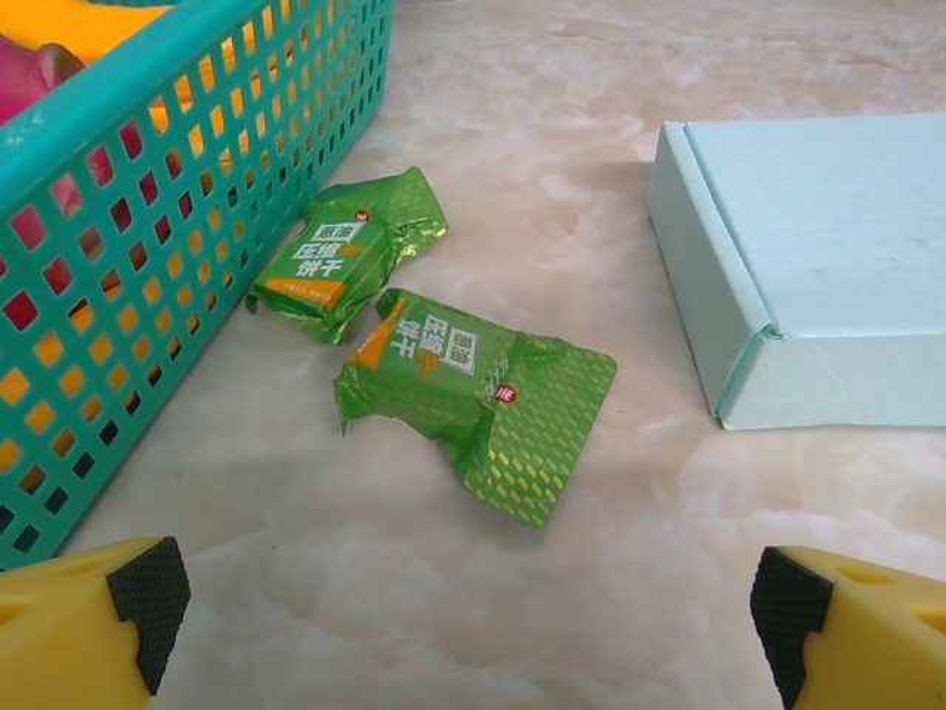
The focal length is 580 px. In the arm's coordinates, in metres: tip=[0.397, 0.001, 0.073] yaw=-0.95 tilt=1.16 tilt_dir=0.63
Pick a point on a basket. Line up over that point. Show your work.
Basket: at (247, 96)
Going straight down, the gripper lands at: (470, 664)
Gap right in the image ≈ -0.065 m
Gap up in the image ≈ 0.135 m
Image right, in the arm's axes = (cos(yaw), sin(yaw)) = (cos(-0.95), sin(-0.95)) = (0.582, -0.813)
Image up, in the arm's axes = (-sin(yaw), cos(yaw)) = (0.813, 0.582)
Move = gap right * image right + gap up * image up = -0.065 * (0.582, -0.813) + 0.135 * (0.813, 0.582) = (0.072, 0.131) m
New position = tip + move = (0.397, 0.001) + (0.072, 0.131) = (0.469, 0.132) m
Distance to move = sqrt(0.072^2 + 0.131^2) = 0.149 m
Lined up already (within 0.02 m)? 0.149 >= 0.02, so no
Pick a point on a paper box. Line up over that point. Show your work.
Paper box: at (800, 228)
Going straight down, the gripper lands at: (470, 664)
Gap right in the image ≈ 0.096 m
Gap up in the image ≈ 0.106 m
Image right, in the arm's axes = (cos(yaw), sin(yaw)) = (cos(-0.95), sin(-0.95)) = (0.582, -0.813)
Image up, in the arm's axes = (-sin(yaw), cos(yaw)) = (0.813, 0.582)
Move = gap right * image right + gap up * image up = 0.096 * (0.582, -0.813) + 0.106 * (0.813, 0.582) = (0.142, -0.016) m
New position = tip + move = (0.397, 0.001) + (0.142, -0.016) = (0.539, -0.015) m
Distance to move = sqrt(0.142^2 + (-0.016)^2) = 0.143 m
Lined up already (within 0.02 m)? 0.143 >= 0.02, so no
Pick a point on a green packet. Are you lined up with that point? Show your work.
Green packet: at (510, 398)
Going straight down, the gripper lands at: (470, 664)
Gap right in the image ≈ 0.011 m
Gap up in the image ≈ 0.069 m
Image right, in the arm's axes = (cos(yaw), sin(yaw)) = (cos(-0.95), sin(-0.95)) = (0.582, -0.813)
Image up, in the arm's axes = (-sin(yaw), cos(yaw)) = (0.813, 0.582)
Move = gap right * image right + gap up * image up = 0.011 * (0.582, -0.813) + 0.069 * (0.813, 0.582) = (0.062, 0.031) m
New position = tip + move = (0.397, 0.001) + (0.062, 0.031) = (0.459, 0.032) m
Distance to move = sqrt(0.062^2 + 0.031^2) = 0.069 m
Lined up (within 0.02 m)? 0.069 >= 0.02, so no
